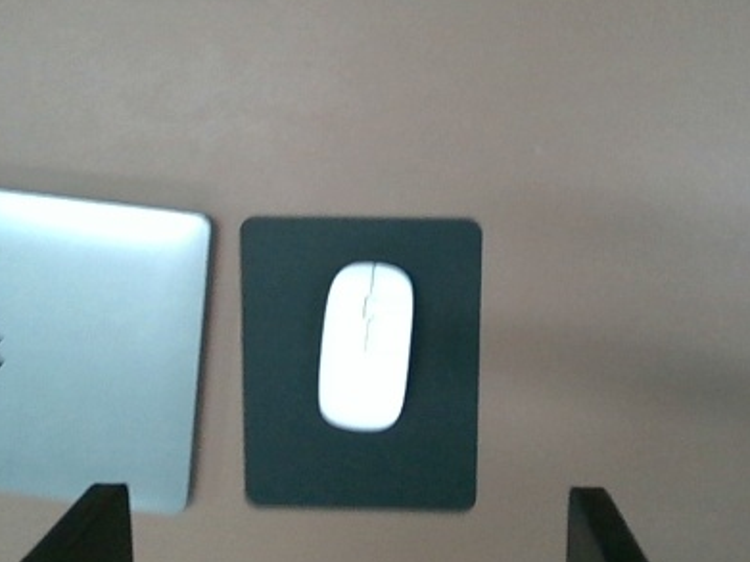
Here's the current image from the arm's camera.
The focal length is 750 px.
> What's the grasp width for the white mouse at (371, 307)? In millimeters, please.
57 mm
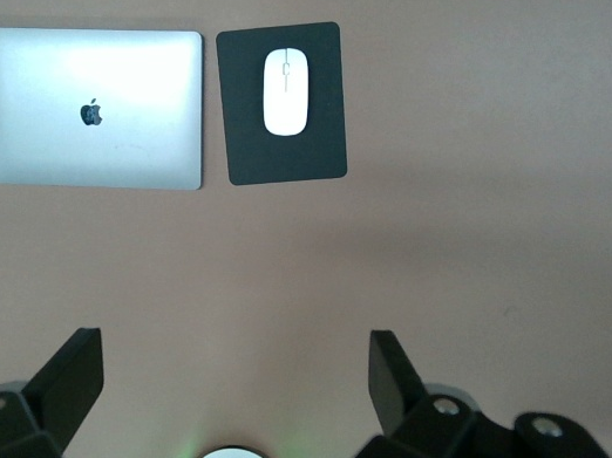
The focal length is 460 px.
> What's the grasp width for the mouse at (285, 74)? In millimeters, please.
57 mm
